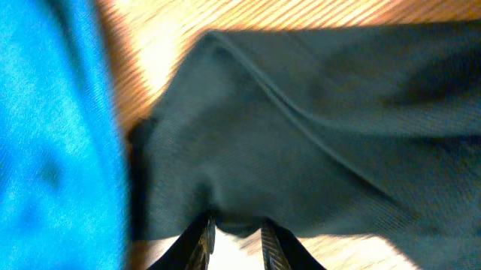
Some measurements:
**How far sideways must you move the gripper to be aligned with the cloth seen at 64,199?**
The lateral offset of the cloth seen at 64,199 from the gripper fingertips is 71 millimeters to the left.

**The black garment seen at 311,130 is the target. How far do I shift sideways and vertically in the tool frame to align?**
The alignment correction needed for the black garment seen at 311,130 in the tool frame is 28 millimeters to the right and 34 millimeters up.

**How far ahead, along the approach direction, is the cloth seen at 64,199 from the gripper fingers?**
In the pointing direction, the distance still to close between the jaws and the cloth seen at 64,199 is 7 millimeters.

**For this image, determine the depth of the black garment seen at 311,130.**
The camera sees the black garment seen at 311,130 at a depth of 93 millimeters.

